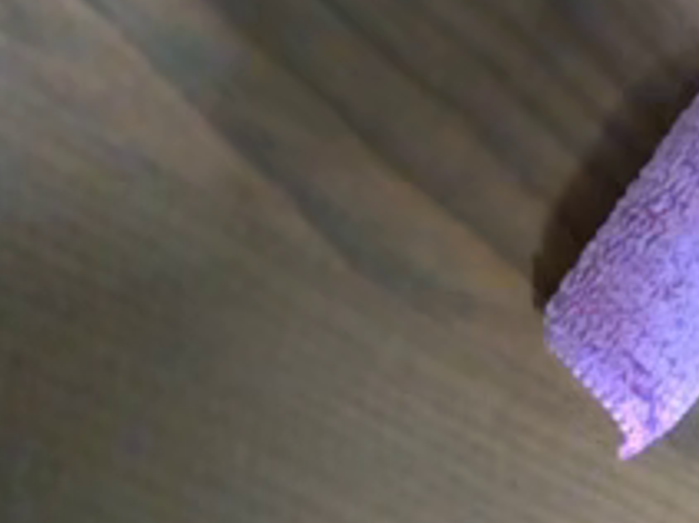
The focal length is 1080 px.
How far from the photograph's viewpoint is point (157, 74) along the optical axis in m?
0.196

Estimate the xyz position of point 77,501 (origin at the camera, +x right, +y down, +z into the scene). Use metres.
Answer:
(-0.042, 0.039, 0.187)

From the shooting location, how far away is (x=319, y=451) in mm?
203

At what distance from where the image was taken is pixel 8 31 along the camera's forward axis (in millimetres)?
188

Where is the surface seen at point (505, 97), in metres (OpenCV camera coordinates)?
(0.032, -0.033, 0.221)

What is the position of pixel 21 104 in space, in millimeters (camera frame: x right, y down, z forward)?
(-49, -24, 188)

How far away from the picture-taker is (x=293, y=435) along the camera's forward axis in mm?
201

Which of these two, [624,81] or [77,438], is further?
[624,81]

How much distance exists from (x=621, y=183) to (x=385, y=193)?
55 millimetres

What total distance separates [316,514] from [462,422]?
34mm

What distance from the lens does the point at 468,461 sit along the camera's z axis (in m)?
0.214

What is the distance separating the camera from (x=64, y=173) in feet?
0.622

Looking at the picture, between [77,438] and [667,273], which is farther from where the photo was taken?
[667,273]

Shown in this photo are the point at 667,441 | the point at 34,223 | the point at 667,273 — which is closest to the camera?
the point at 34,223

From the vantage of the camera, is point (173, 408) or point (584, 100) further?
point (584, 100)

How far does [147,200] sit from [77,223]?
1.1cm

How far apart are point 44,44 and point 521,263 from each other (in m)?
0.093

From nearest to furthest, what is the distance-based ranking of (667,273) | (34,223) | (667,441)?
(34,223)
(667,273)
(667,441)

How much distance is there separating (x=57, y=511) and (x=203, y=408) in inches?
1.09

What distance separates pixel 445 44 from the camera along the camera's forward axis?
0.710 feet

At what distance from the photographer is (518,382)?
0.219 metres

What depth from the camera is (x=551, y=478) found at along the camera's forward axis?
0.725 ft
